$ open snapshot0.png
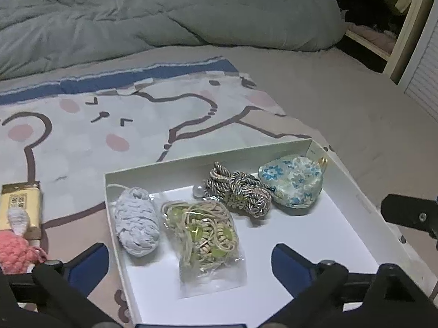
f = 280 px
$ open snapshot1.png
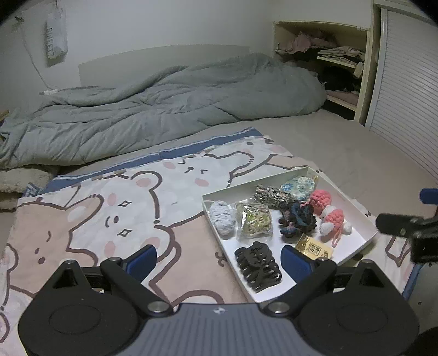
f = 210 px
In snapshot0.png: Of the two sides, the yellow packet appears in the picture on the left.
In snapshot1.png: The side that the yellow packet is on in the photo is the right.
